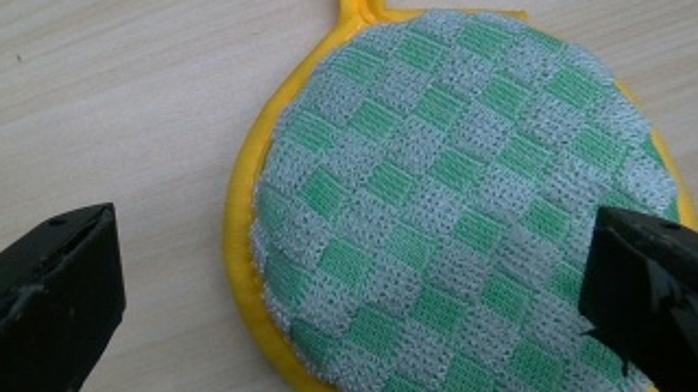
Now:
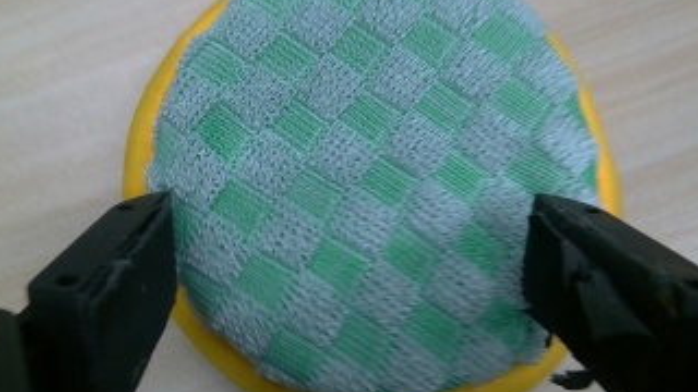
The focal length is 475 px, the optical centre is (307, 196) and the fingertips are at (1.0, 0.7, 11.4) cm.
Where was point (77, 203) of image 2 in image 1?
[132, 193]
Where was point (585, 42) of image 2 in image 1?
[604, 47]
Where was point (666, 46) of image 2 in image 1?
[683, 50]
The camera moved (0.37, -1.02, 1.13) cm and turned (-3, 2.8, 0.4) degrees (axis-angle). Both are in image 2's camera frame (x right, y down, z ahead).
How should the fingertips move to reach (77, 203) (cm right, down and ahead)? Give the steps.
In image 1: (132, 193)
Lens distortion: small
With the camera's turn undone = (132, 193) rotated by (3, -2.8, -0.4) degrees = (105, 169)
Disparity in y = 169 - 203 = -34 px
Pixels from centre = 169 - 196 = -27 px
Depth = (focal length * move down - pixels from centre * move ahead) / disparity = (475 * (-1.02) - (-27) * 1.13) / (-34) = (-484.5 - (-30.51)) / (-34) = -453.99 / (-34) = 13.4 cm
Right of the camera = (x - centre x) * depth / focal length = (77 - 307) * 13.4 / 475 = -6.5 cm
Down from the camera = (y - centre y) * depth / focal length = (203 - 196) * 13.4 / 475 = 0.2 cm
From the fingertips = (right, down, depth) - fingertips = (-6.5, 0.2, 13.4) - (1.0, 0.7, 11.4) = (-7.5, -0.5, 2.0) cm
Between the fingers? no
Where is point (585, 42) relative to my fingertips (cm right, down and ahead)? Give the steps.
In image 1: (604, 47)
Lens distortion: small
With the camera's turn undone = (604, 47) rotated by (3, -2.8, -0.4) degrees = (576, 22)
Disparity in y = 22 - 42 = -20 px
Pixels from centre = 22 - 196 = -174 px
Depth = (focal length * move down - pixels from centre * move ahead) / disparity = (475 * (-1.02) - (-174) * 1.13) / (-20) = (-484.5 - (-196.62)) / (-20) = -287.88 / (-20) = 14.4 cm
Right of the camera = (x - centre x) * depth / focal length = (585 - 307) * 14.4 / 475 = 8.4 cm
Down from the camera = (y - centre y) * depth / focal length = (42 - 196) * 14.4 / 475 = -4.7 cm
From the fingertips = (right, down, depth) - fingertips = (8.4, -4.7, 14.4) - (1.0, 0.7, 11.4) = (7.4, -5.4, 3.0) cm
Between the fingers? no
